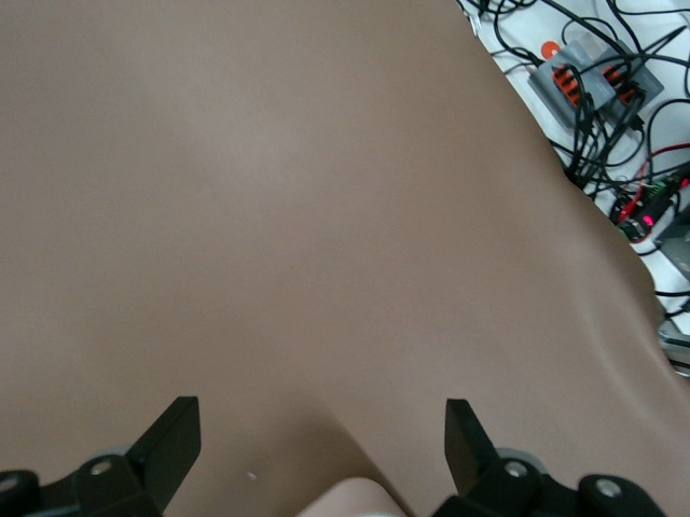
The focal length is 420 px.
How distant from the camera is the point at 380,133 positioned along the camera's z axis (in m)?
0.555

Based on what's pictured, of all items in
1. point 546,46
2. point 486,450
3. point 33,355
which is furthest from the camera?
point 546,46

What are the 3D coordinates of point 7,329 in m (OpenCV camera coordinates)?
(-0.419, 0.081, 0.508)

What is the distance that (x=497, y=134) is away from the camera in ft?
1.868

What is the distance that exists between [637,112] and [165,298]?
2.243 feet

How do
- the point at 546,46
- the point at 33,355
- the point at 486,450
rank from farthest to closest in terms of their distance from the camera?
1. the point at 546,46
2. the point at 33,355
3. the point at 486,450

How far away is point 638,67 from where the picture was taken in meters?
0.561

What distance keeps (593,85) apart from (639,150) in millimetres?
111

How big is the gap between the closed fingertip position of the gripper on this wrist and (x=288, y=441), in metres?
0.412

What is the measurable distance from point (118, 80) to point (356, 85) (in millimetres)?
305

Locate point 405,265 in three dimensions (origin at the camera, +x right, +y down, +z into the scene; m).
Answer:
(0.076, 0.003, 0.554)

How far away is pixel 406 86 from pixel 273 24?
0.637 ft

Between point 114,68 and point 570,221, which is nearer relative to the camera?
point 114,68

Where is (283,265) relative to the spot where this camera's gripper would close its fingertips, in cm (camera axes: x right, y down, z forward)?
(-7.4, -5.9, 37.5)

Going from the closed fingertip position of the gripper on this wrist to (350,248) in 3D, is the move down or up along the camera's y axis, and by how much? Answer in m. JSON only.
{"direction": "up", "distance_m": 0.082}

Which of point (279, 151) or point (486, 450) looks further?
point (279, 151)

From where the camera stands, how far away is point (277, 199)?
0.541 meters

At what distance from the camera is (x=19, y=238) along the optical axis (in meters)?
0.512

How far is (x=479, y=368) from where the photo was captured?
0.559 meters

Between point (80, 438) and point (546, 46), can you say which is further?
point (546, 46)

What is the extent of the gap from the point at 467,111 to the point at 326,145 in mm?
199

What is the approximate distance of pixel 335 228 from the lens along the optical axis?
0.547m

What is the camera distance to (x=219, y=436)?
52.7 cm

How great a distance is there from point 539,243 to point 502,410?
0.232m

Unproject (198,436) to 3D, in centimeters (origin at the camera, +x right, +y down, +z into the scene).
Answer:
(-5.5, 6.4, 15.3)

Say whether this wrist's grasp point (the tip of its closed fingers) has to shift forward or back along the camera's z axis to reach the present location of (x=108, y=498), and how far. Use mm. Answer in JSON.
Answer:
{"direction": "back", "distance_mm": 73}

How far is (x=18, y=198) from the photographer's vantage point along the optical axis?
0.513 m
